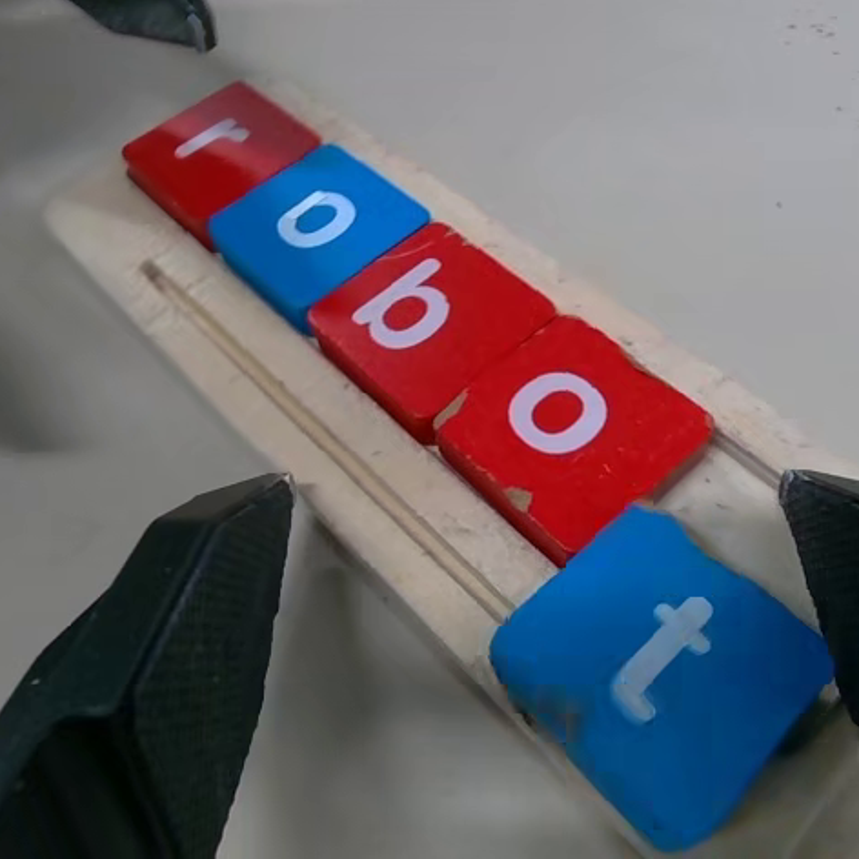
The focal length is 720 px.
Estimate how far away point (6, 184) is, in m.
0.16
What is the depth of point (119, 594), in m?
0.07
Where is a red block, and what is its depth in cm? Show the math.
Pixel: (565, 432)
Endpoints: (499, 508), (635, 367)
Apparent span = √((635 - 499)² + (508 - 367)²) = 196 px
Actual span ≈ 3.1 cm
Depth = focal length · actual span / apparent span = 720 · 3.1 / 196 = 11.4 cm
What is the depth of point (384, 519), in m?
0.11
